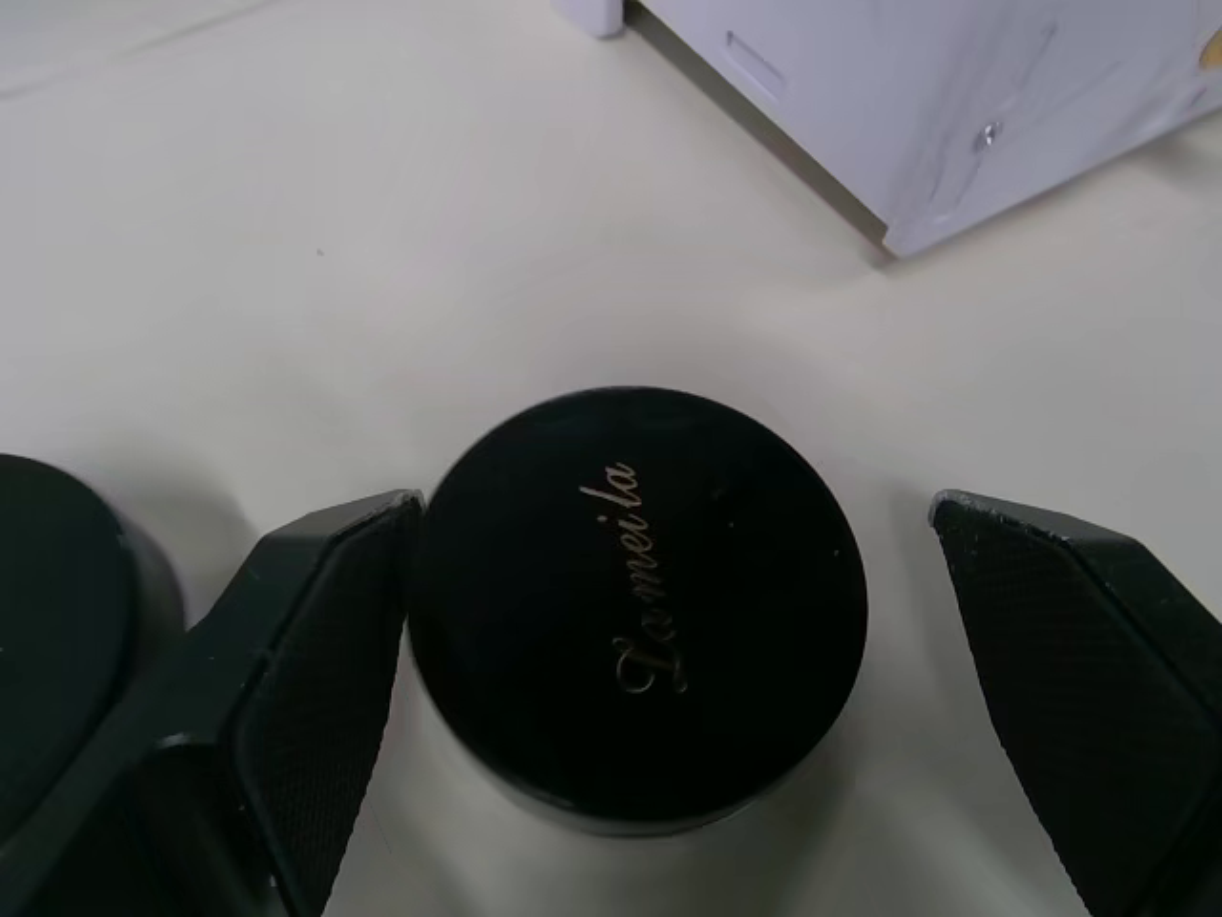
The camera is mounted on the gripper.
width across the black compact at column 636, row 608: 5.3 cm
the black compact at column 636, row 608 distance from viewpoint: 8.8 cm
